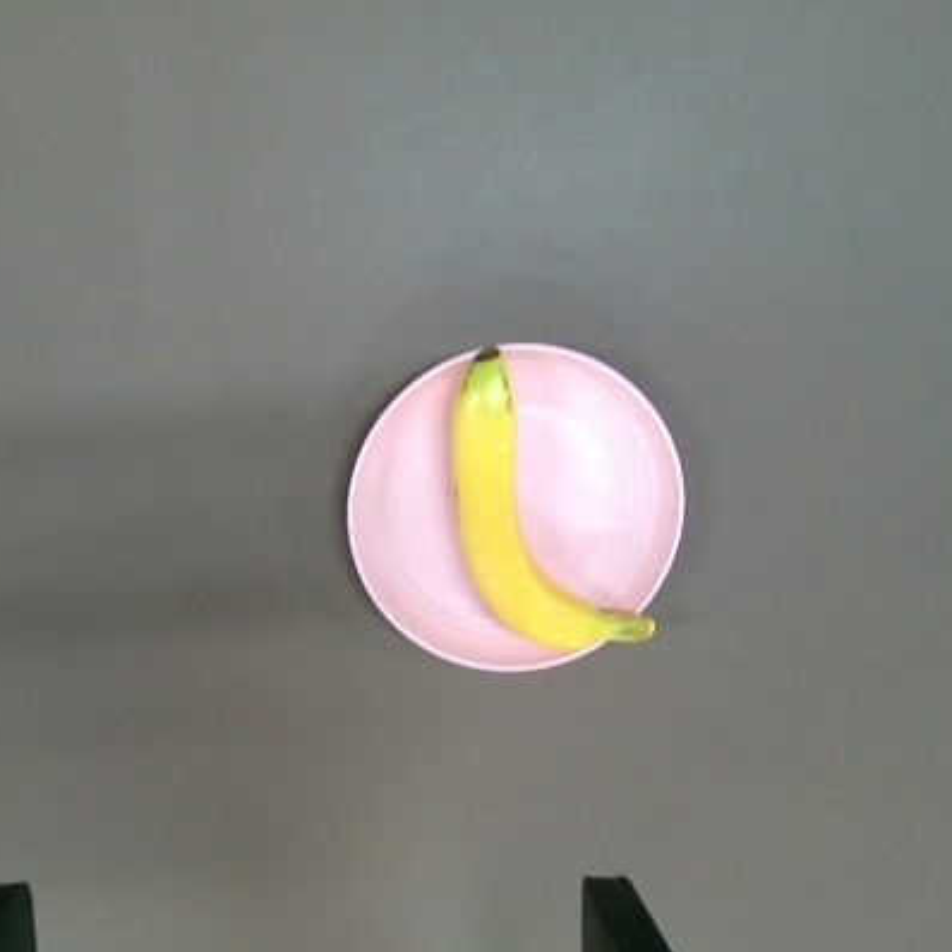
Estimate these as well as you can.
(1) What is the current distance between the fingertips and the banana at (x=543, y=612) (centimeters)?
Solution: 41.5
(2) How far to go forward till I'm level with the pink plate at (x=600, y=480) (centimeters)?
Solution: 40.8
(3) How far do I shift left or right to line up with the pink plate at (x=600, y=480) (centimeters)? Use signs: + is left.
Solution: -15.5
